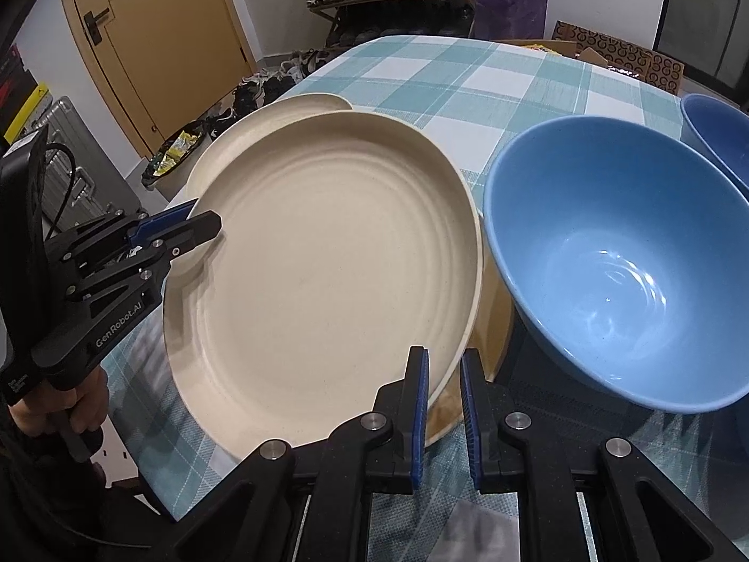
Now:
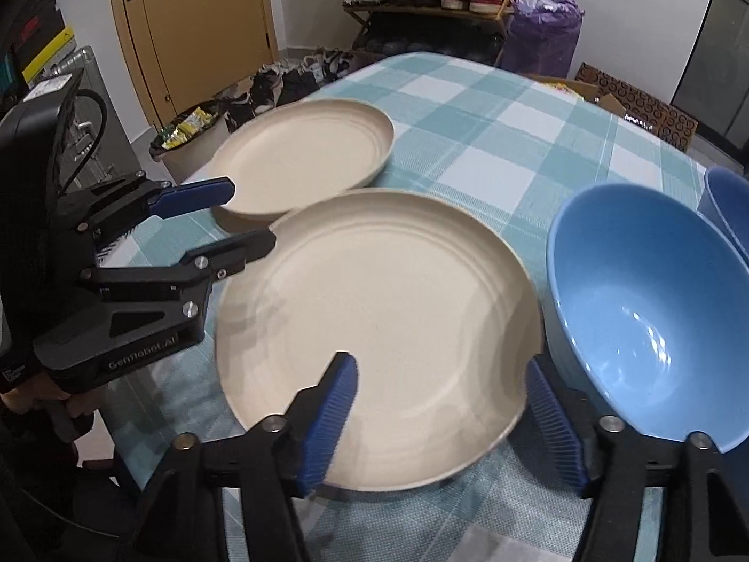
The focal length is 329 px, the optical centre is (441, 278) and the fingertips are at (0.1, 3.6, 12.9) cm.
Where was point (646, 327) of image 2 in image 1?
[633, 269]
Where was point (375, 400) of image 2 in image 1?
[342, 374]
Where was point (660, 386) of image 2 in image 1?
[658, 332]
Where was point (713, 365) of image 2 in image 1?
[713, 303]
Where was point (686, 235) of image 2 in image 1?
[663, 163]
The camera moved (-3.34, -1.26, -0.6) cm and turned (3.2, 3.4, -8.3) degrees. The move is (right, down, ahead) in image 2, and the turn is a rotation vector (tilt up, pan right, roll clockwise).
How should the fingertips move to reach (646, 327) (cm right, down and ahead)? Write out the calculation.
In image 1: (633, 269)
Lens distortion: too large to triangulate
Estimated depth ≈ 20.9 cm
Right of the camera ≈ 15.3 cm
Down from the camera ≈ 3.7 cm
Offset = (right, down, depth) - fingertips = (15.3, 3.7, 20.9) - (0.1, 3.6, 12.9) = (15.2, 0.1, 8.0) cm
Would the fingertips close on that exact spot? no
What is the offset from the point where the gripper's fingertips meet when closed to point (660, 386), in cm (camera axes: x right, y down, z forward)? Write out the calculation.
In image 1: (658, 332)
Lens distortion: too large to triangulate
Estimated depth ≈ 18.4 cm
Right of the camera ≈ 15.3 cm
Down from the camera ≈ 7.6 cm
Offset = (right, down, depth) - fingertips = (15.3, 7.6, 18.4) - (0.1, 3.6, 12.9) = (15.2, 4.0, 5.5) cm
Would the fingertips close on that exact spot? no
